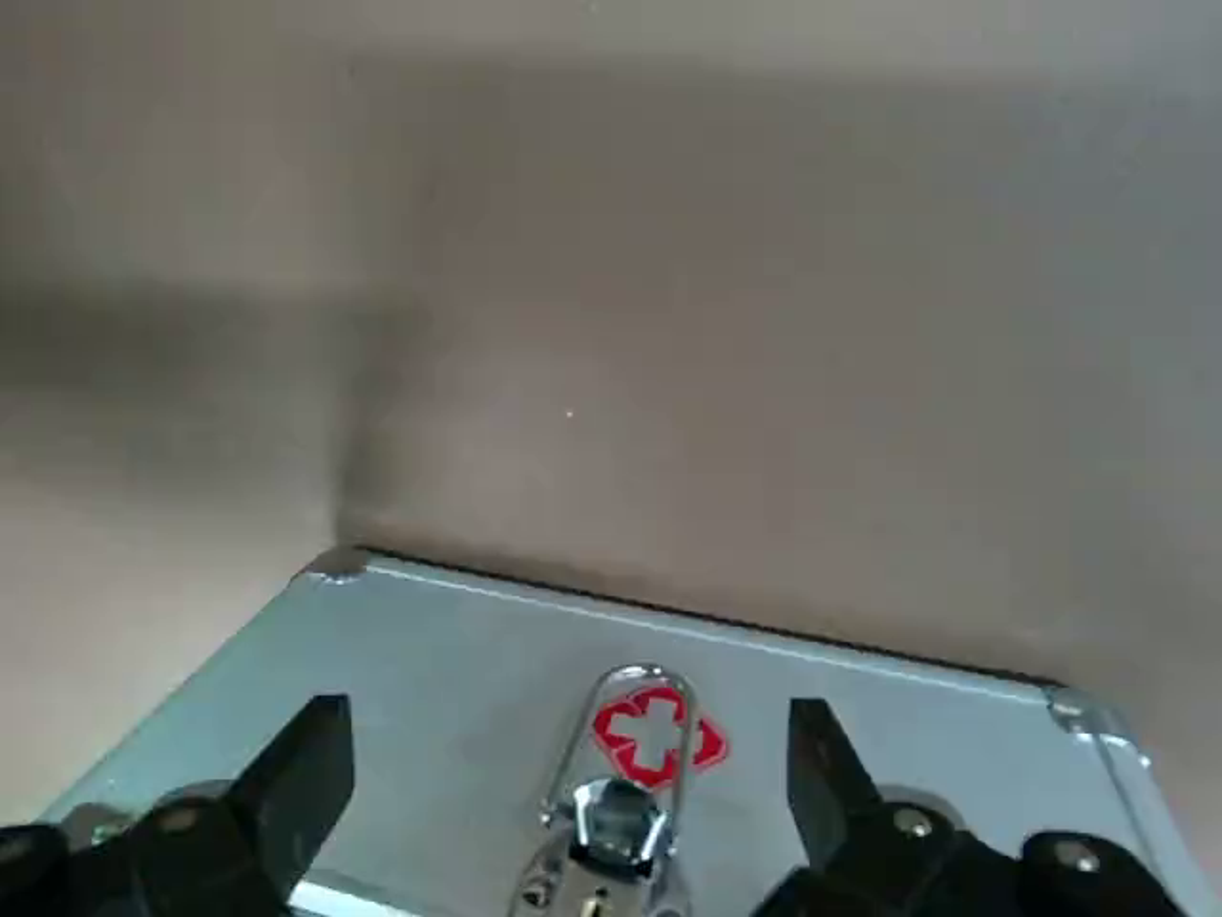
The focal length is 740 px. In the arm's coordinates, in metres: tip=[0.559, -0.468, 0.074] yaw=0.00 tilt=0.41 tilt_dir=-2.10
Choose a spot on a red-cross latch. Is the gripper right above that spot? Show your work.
Red-cross latch: pixel (646, 734)
Spot straight below the gripper: (645, 522)
Gap right in the picture ≈ 0.012 m
Gap up in the picture ≈ -0.027 m
Picture right, in the arm's axes = (cos(yaw), sin(yaw)) = (cos(0.00), sin(0.00)) = (1.000, 0.000)
Picture up, in the arm's axes = (-sin(yaw), cos(yaw)) = (0.000, 1.000)
Move = gap right * picture right + gap up * picture up = 0.012 * (1.000, 0.000) + (-0.027) * (0.000, 1.000) = (0.012, -0.027) m
New position = tip + move = (0.559, -0.468) + (0.012, -0.027) = (0.571, -0.495) m
Distance to move = sqrt(0.012^2 + (-0.027)^2) = 0.030 m
Lined up (within 0.02 m)? 0.030 >= 0.02, so no
